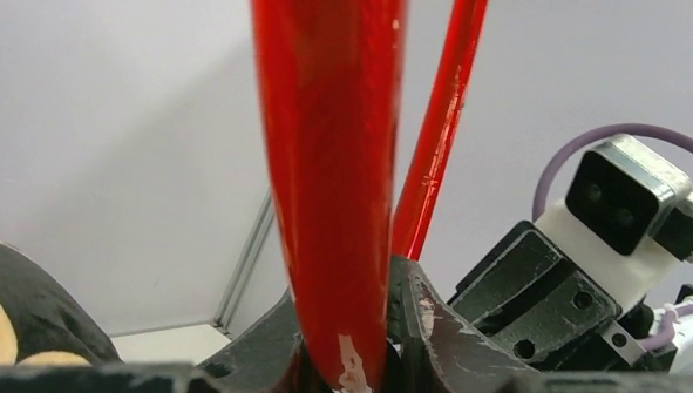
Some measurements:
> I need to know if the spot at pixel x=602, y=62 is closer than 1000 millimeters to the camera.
yes
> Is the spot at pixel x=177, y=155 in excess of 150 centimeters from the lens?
no
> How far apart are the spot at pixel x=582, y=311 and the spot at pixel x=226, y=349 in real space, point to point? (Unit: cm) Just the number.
16.9
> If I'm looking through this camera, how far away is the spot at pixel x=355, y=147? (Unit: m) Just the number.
0.061
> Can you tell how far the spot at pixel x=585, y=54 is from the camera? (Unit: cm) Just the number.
85.0
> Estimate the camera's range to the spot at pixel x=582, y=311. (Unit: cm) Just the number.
20.5
